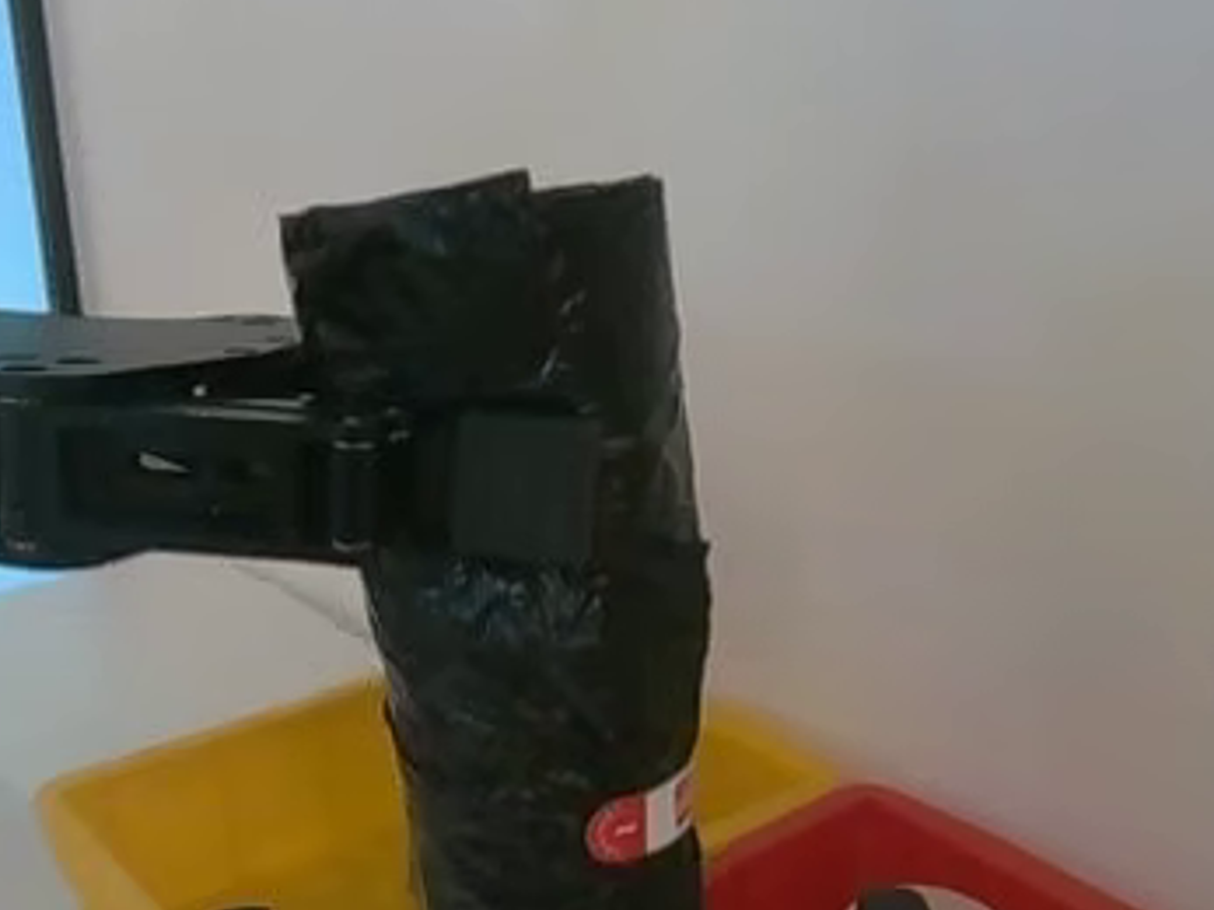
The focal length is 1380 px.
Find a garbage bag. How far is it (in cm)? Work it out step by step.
Location: (540, 680)
Edge pixels: (388, 720), (700, 678)
Span in the image = √((700 - 388)² + (720 - 678)²) = 315 px
Real span ≈ 4.7 cm
Depth = focal length · real span / span in the image = 1380 · 4.7 / 315 = 20.6 cm
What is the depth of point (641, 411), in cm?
18.1
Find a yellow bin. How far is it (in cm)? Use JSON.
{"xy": [274, 810], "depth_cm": 55.5}
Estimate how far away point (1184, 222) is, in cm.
37.9
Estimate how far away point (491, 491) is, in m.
0.18
